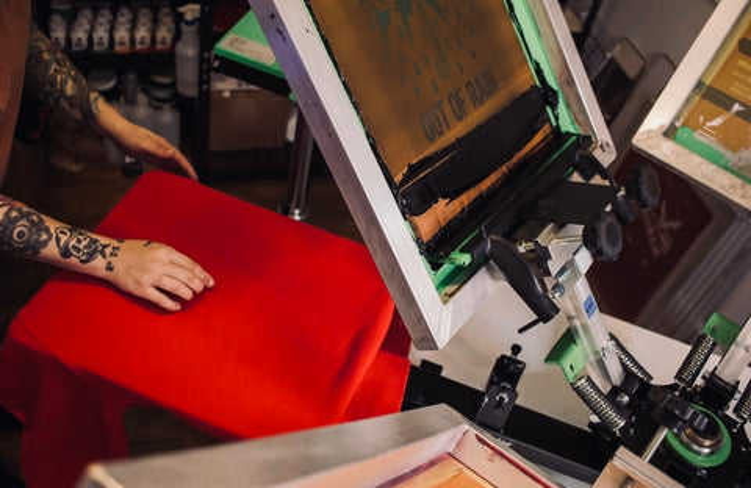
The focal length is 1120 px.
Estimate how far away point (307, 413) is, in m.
1.59
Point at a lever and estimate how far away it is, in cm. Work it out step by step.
Location: (520, 277)
Edges: (488, 236), (553, 318)
Apparent size = √((553 - 488)² + (318 - 236)²) = 105 px
Physical size ≈ 13.7 cm
Depth = focal length · physical size / apparent size = 1120 · 13.7 / 105 = 146.1 cm
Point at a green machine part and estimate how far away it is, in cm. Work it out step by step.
Location: (701, 457)
Edges: (670, 446), (731, 446)
Apparent size = 731 - 670 = 61 px
Physical size ≈ 9.0 cm
Depth = focal length · physical size / apparent size = 1120 · 9.0 / 61 = 165.2 cm
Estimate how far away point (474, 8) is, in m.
1.63
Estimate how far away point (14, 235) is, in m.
1.76
